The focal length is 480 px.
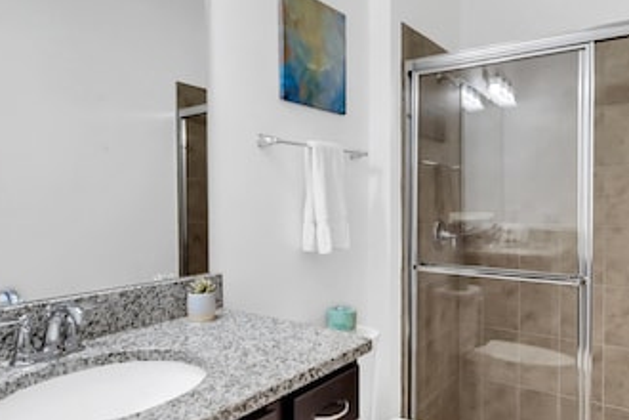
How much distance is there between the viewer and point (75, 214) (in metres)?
1.12

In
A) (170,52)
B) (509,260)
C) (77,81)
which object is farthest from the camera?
(509,260)

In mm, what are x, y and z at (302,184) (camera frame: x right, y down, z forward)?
(-47, -91, 1738)

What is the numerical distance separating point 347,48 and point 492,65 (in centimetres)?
65

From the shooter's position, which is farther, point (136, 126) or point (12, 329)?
point (136, 126)

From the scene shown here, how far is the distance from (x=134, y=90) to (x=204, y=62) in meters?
0.24

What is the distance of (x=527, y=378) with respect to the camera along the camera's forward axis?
91.6 inches

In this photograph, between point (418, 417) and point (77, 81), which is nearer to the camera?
point (77, 81)

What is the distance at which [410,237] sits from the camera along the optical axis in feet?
7.27

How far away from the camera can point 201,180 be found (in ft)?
4.53

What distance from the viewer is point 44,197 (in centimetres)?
107

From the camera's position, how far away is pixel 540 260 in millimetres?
2054

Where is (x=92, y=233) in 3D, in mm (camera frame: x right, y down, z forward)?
(-539, 59, 1159)

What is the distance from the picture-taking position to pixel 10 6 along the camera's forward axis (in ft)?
3.32

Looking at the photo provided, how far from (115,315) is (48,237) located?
0.24 m

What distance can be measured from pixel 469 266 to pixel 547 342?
0.49 meters

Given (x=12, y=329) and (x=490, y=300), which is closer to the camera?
(x=12, y=329)

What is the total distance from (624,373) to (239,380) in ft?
7.36

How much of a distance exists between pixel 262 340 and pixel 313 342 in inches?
4.8

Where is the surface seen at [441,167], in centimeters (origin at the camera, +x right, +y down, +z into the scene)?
(59, -20, 229)

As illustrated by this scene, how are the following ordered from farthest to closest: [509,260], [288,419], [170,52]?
[509,260], [170,52], [288,419]

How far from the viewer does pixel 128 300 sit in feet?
3.92

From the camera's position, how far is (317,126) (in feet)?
5.95
